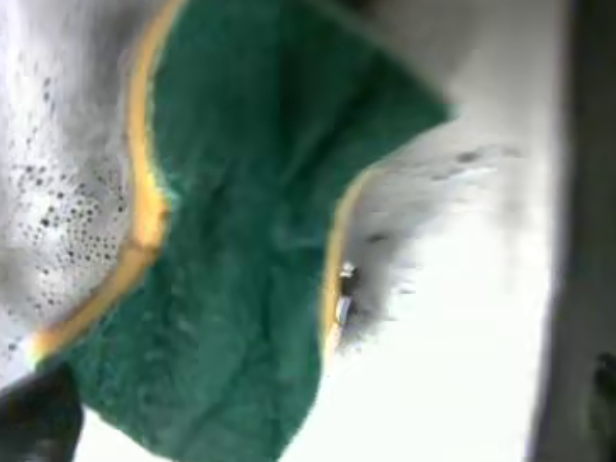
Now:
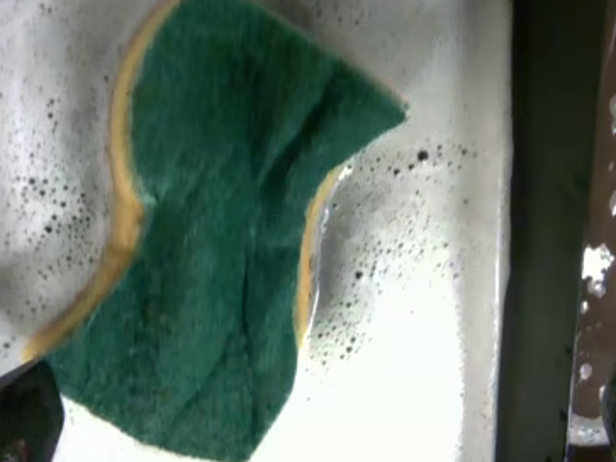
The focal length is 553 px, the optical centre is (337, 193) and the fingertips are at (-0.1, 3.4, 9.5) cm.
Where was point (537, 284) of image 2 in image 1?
[586, 294]
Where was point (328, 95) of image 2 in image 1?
[366, 89]
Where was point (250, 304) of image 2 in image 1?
[272, 309]
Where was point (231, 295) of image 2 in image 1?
[253, 299]
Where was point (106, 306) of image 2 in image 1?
[125, 305]
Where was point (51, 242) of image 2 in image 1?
[49, 236]
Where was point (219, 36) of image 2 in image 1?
[250, 17]
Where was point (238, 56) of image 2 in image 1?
[270, 40]
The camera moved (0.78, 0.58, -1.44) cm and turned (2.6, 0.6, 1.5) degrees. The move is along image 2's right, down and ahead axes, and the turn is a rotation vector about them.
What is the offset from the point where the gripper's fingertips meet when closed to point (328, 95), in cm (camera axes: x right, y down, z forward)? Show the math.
In image 1: (366, 89)
Lens distortion: small
Without the rotation = (366, 89) rotated by (-2.6, -0.6, -1.5) degrees = (358, 114)
Shift in x = 358 - 328 = 30 px
Pixels from centre = 358 - 337 = 21 px
Depth = (focal length · move right - pixels from centre · move ahead) / shift = (553 · 0.78 - 21 · (-1.44)) / 30 = (431.34 - (-30.24)) / 30 = 461.58 / 30 = 15.4 cm
Right of the camera = (x - centre x) · depth / focal length = (328 - 337) · 15.4 / 553 = -0.3 cm
Down from the camera = (y - centre y) · depth / focal length = (95 - 193) · 15.4 / 553 = -2.7 cm
From the fingertips = (right, down, depth) - fingertips = (-0.3, -2.7, 15.4) - (-0.1, 3.4, 9.5) = (-0.2, -6.1, 5.9) cm
Would the fingertips close on that exact spot? no
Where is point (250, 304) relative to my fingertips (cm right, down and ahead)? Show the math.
In image 1: (272, 309)
Lens distortion: small
Without the rotation = (272, 309) rotated by (-2.6, -0.6, -1.5) degrees = (269, 337)
Shift in y = 337 - 304 = 33 px
Pixels from centre = 337 - 193 = 144 px
Depth = (focal length · move down - pixels from centre · move ahead) / shift = (553 · 0.58 - 144 · (-1.44)) / 33 = (320.74 - (-207.36)) / 33 = 528.1 / 33 = 16.0 cm
Right of the camera = (x - centre x) · depth / focal length = (250 - 337) · 16.0 / 553 = -2.5 cm
Down from the camera = (y - centre y) · depth / focal length = (304 - 193) · 16.0 / 553 = 3.2 cm
From the fingertips = (right, down, depth) - fingertips = (-2.5, 3.2, 16.0) - (-0.1, 3.4, 9.5) = (-2.4, -0.2, 6.5) cm
Would the fingertips close on that exact spot? no
